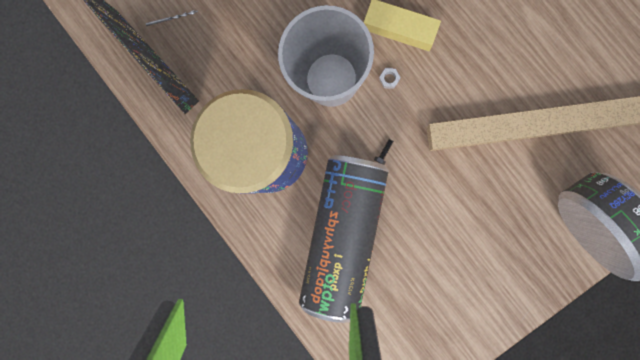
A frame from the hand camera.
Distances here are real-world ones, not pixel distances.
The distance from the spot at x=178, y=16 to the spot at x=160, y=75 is 10.9 cm.
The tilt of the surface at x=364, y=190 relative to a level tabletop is 21 degrees.
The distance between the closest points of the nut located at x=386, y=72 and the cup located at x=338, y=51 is 1.7 cm.
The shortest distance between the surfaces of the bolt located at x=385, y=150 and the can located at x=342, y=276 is 0.4 cm.
